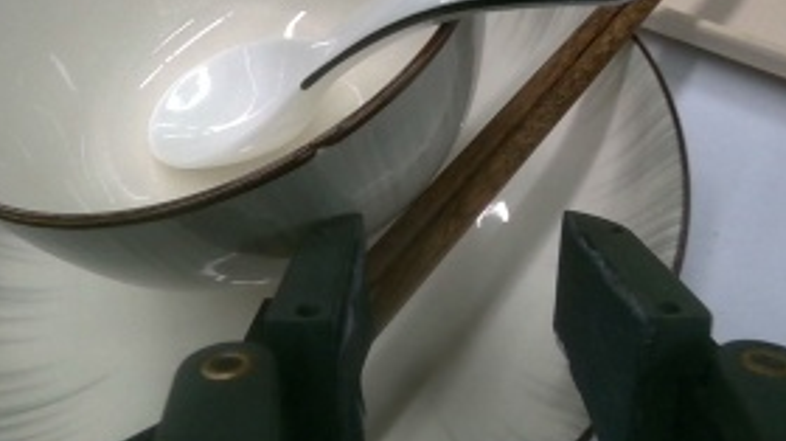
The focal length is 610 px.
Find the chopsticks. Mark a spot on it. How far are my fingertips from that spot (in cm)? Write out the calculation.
Where the fingertips would meet: pixel (456, 265), depth: about 11.4 cm
Chopsticks: pixel (512, 127), depth: about 13.3 cm
Ahead = object depth - fingertip depth = 13.3 - 11.4 = 1.9 cm
Right of the fingertips: about 1.4 cm
Down from the fingertips: about -2.9 cm
Total distance = sqrt(ahead^2 + right^2 + down^2) = sqrt(1.9^2 + 1.4^2 + (-2.9)^2) = 3.7 cm
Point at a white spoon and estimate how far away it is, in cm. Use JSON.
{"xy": [371, 26], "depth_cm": 10.5}
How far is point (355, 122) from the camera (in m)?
0.09
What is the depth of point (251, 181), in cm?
9.0
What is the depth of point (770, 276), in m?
0.14
